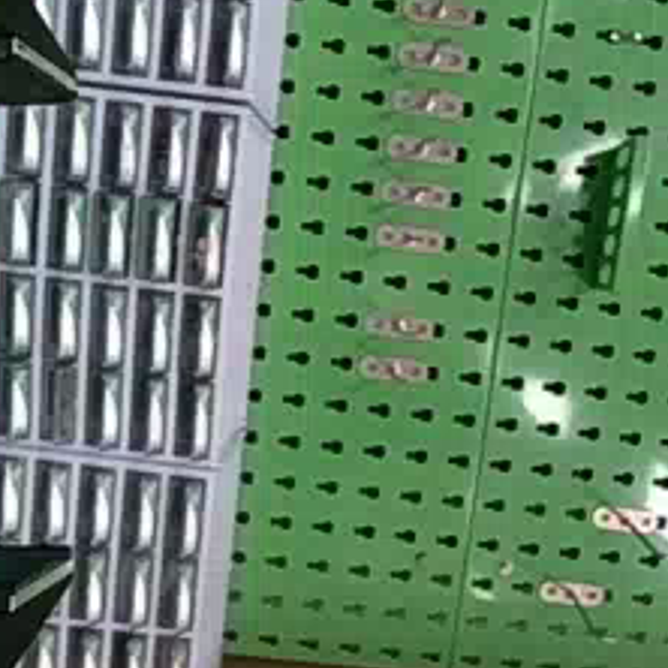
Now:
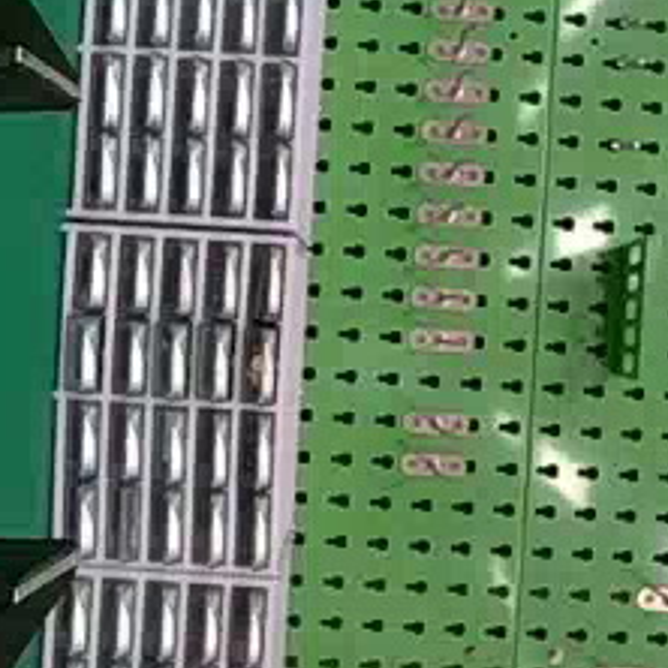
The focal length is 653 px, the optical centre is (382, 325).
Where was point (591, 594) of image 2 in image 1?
[546, 509]
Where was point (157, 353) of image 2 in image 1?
[96, 226]
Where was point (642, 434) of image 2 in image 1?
[614, 351]
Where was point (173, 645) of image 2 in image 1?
[107, 530]
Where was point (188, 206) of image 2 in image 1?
[132, 65]
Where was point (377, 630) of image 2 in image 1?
[327, 532]
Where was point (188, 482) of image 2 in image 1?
[126, 367]
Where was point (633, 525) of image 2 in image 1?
[596, 443]
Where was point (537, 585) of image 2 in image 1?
[492, 497]
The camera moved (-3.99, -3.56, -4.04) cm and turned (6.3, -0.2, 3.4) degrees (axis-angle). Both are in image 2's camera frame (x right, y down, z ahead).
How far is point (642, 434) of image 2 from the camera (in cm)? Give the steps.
In image 1: (614, 351)
Lens distortion: small
With the camera's turn undone = (614, 351) rotated by (-6.3, 0.2, -3.4) degrees = (622, 409)
Disparity in y = 409 - 434 = -25 px
Pixels from centre = 409 - 325 = 84 px
Depth = (focal length · move down - pixels from centre · move ahead) / disparity = (653 · (-3.56) - 84 · (-4.04)) / (-25) = (-2324.68 - (-339.36)) / (-25) = -1985.32 / (-25) = 79.4 cm
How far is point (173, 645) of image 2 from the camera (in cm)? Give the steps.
In image 1: (107, 530)
Lens distortion: small
With the camera's turn undone = (107, 530) rotated by (-6.3, 0.2, -3.4) degrees = (113, 629)
Disparity in x = 113 - 173 = -60 px
Pixels from centre = 113 - 382 = -269 px
Depth = (focal length · move right - pixels from centre · move ahead) / disparity = (653 · (-3.99) - (-269) · (-4.04)) / (-60) = (-2605.47 - 1086.76) / (-60) = -3692.23 / (-60) = 61.5 cm
